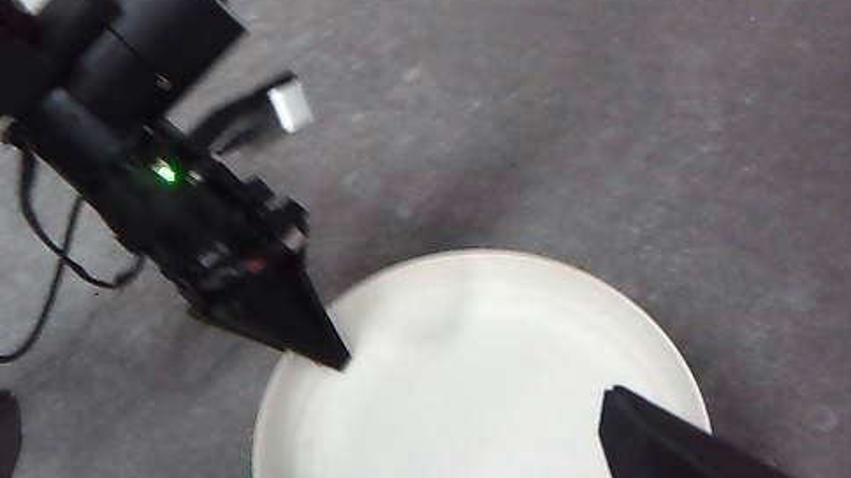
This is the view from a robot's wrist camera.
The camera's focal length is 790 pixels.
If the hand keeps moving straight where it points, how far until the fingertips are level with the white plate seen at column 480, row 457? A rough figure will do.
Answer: ~9 in.
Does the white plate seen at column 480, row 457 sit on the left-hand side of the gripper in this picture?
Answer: No.
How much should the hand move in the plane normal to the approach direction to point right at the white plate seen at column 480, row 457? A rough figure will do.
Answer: 3 in right / 7 in down.
